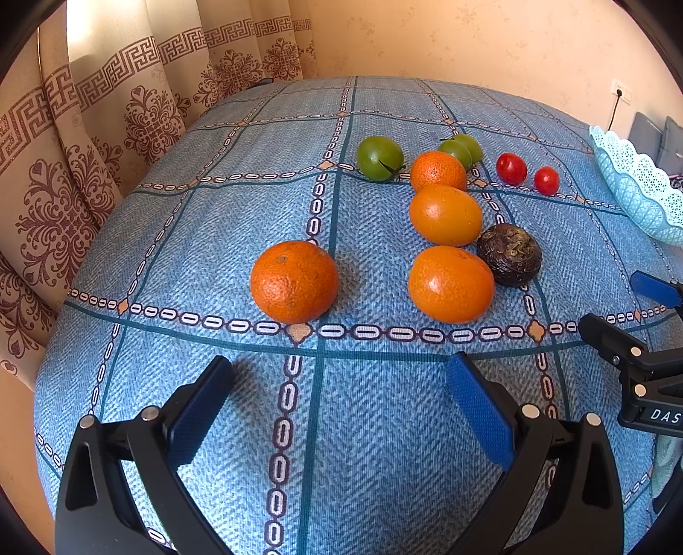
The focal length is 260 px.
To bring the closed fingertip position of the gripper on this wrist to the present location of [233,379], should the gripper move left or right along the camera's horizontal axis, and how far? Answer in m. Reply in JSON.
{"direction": "left", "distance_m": 0.048}

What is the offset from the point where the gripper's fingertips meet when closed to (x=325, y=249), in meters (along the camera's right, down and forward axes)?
(-0.007, -0.054, 0.018)

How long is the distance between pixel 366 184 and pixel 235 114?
0.266 m

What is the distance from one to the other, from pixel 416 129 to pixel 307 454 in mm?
295

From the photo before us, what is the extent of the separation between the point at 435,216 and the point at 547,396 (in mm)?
114

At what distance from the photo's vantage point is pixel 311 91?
328 mm

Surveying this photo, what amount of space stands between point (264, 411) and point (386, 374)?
0.181 ft

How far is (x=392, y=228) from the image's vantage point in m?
0.156

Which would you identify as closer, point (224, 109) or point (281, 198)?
point (281, 198)

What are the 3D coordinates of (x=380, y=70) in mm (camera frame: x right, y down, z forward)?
(173, -878, 819)

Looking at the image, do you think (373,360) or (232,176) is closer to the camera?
(373,360)

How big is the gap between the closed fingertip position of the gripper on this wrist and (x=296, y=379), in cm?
3.0

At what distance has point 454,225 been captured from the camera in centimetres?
12.9

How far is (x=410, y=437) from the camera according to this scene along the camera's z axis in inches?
3.56

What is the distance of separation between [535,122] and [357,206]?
0.378m

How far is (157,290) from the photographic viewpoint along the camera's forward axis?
0.141 meters

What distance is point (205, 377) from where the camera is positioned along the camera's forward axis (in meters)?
0.086

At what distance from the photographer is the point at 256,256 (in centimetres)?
15.0

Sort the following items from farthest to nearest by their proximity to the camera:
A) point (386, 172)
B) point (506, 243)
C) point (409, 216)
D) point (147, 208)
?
point (147, 208)
point (386, 172)
point (409, 216)
point (506, 243)

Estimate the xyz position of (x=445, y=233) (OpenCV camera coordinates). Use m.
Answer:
(0.058, -0.026, 0.133)

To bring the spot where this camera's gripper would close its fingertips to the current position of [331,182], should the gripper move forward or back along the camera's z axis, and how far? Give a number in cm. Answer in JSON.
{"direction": "forward", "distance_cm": 4.5}

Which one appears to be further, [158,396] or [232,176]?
[232,176]

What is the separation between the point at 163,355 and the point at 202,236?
8.5 cm

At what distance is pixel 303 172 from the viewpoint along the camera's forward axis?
0.192m

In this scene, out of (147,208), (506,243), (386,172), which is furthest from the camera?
(147,208)

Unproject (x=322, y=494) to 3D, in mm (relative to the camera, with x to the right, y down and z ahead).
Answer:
(-6, 84, 78)

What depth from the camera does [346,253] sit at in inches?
5.74
